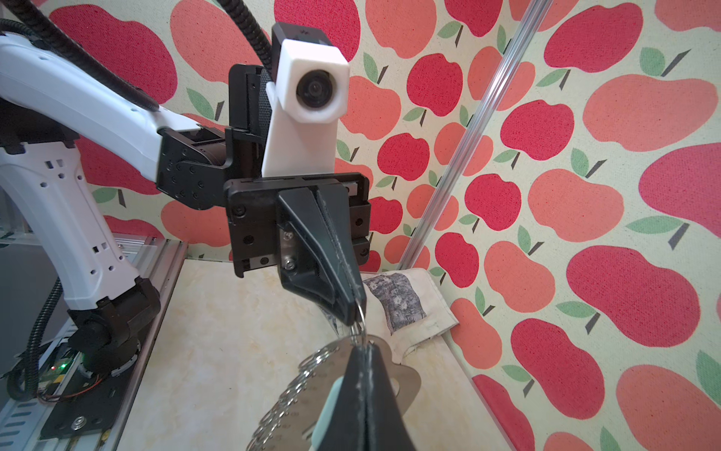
Q: I'd like to know the distance between the spot at [183, 254] and the spot at [575, 23]. Give it in cm. Use a full sentence.
A: As the crow flies, the spot at [183, 254] to the spot at [575, 23] is 109.0 centimeters.
Q: Report the depth value at the spot at [219, 356]. Give it in cm. Use a full sentence.
A: The spot at [219, 356] is at a depth of 49.0 centimeters.
Q: From where this photo was taken, how far away is the spot at [188, 177] (cm)? Use a full sentence.
A: From the lens, the spot at [188, 177] is about 21.7 centimeters away.
Q: Need the closer of the spot at [210, 28] and the spot at [183, 254] to the camera. Use a full sentence.
A: Between the spot at [210, 28] and the spot at [183, 254], the one more in the foreground is the spot at [210, 28].
Q: Which is closer to the camera if you compare the spot at [486, 67] and the spot at [575, 23]? Use a full sentence.
A: Of the two, the spot at [486, 67] and the spot at [575, 23], the one nearest the camera is the spot at [575, 23].
